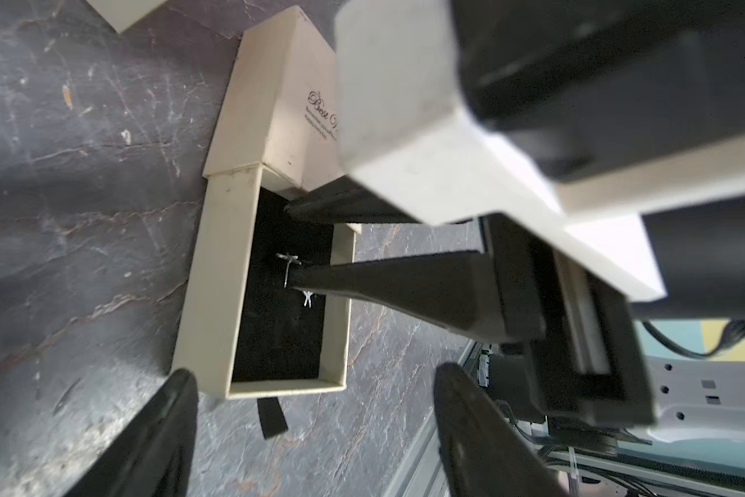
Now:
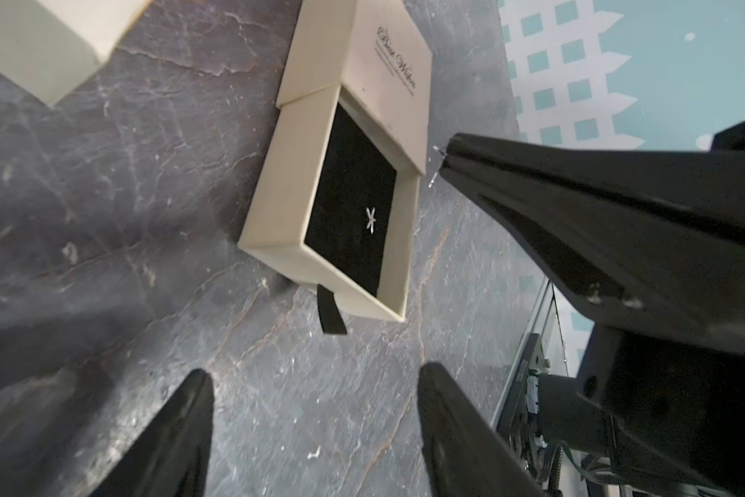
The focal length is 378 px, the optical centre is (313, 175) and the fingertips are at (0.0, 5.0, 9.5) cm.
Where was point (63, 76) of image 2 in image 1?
[135, 9]
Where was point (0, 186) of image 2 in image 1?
[86, 79]
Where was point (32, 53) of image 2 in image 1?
out of view
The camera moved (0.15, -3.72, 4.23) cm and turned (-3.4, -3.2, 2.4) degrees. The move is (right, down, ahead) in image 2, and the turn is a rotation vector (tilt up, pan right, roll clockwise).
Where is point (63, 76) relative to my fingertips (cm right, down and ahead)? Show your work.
In image 1: (135, 9)
Lens distortion: small
With the camera's turn undone = (135, 9) rotated by (3.4, 3.2, -2.4) degrees = (149, -7)
Shift in x = 149 - 63 = 86 px
Pixels from centre = 149 - 313 = -164 px
Depth = (focal length × move right - pixels from centre × move ahead) / shift = (378 × 0.15 - (-164) × 4.23) / 86 = (56.7 - (-693.72)) / 86 = 750.42 / 86 = 8.7 cm
Right of the camera = (x - centre x) × depth / focal length = (63 - 313) × 8.7 / 378 = -5.8 cm
Down from the camera = (y - centre y) × depth / focal length = (76 - 175) × 8.7 / 378 = -2.3 cm
Offset = (right, down, depth) - fingertips = (-5.8, -2.3, 8.7) - (0.0, 5.0, 9.5) = (-5.8, -7.3, -0.8) cm
Is that point where the fingertips would close? no
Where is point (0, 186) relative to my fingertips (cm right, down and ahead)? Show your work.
In image 1: (86, 79)
Lens distortion: small
With the camera's turn undone = (86, 79) rotated by (3.4, 3.2, -2.4) degrees = (106, 67)
Shift in y = 67 - 186 = -119 px
Pixels from centre = 67 - 175 = -108 px
Depth = (focal length × move down - pixels from centre × move ahead) / shift = (378 × (-3.72) - (-108) × 4.23) / (-119) = (-1406.16 - (-456.84)) / (-119) = -949.32 / (-119) = 8.0 cm
Right of the camera = (x - centre x) × depth / focal length = (0 - 313) × 8.0 / 378 = -6.6 cm
Down from the camera = (y - centre y) × depth / focal length = (186 - 175) × 8.0 / 378 = 0.2 cm
Offset = (right, down, depth) - fingertips = (-6.6, 0.2, 8.0) - (0.0, 5.0, 9.5) = (-6.6, -4.8, -1.5) cm
Is that point where the fingertips would close? no
